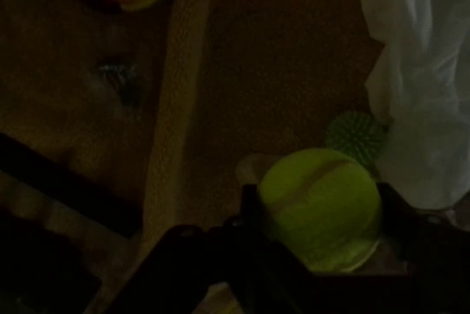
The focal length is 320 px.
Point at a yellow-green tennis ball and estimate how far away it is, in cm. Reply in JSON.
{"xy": [317, 189], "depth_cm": 13.2}
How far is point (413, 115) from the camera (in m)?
0.182
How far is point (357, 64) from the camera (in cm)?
20.5
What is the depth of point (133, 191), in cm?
27.0
